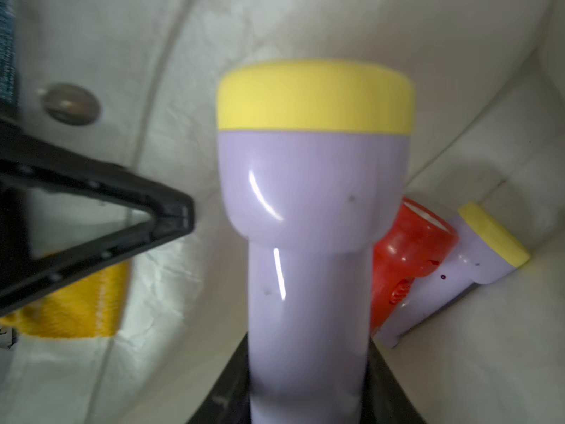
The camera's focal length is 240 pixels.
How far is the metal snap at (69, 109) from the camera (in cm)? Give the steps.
Actual span: about 1.1 cm
Edges: (66, 124), (75, 85)
Apparent span = sqrt((75 - 66)^2 + (124 - 85)^2) = 40 px
Distance = focal length * actual span / apparent span = 240 * 1.1 / 40 = 6.6 cm
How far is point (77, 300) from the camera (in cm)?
9.8
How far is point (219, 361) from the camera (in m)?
0.162
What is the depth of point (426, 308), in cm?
17.1
